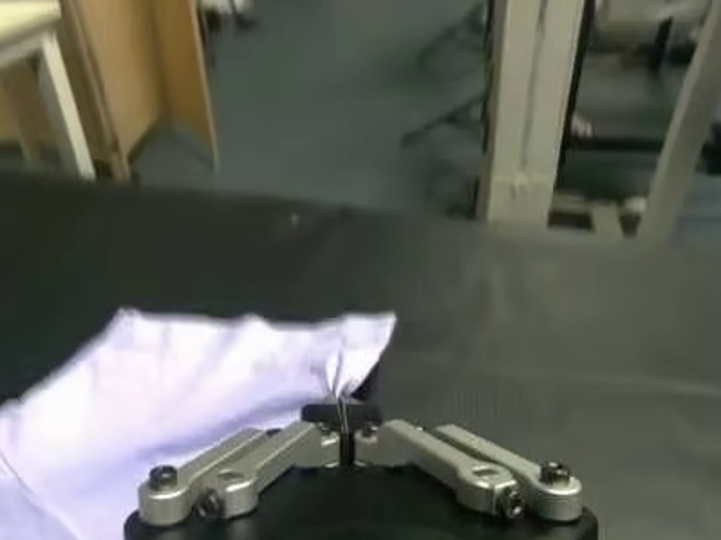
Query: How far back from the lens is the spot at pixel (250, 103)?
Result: 281.6 cm
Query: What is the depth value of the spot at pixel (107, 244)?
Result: 39.8 cm
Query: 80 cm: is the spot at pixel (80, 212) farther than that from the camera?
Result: no
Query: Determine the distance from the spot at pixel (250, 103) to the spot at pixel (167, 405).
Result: 270.9 cm
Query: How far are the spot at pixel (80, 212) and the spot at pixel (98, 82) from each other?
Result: 159.0 cm
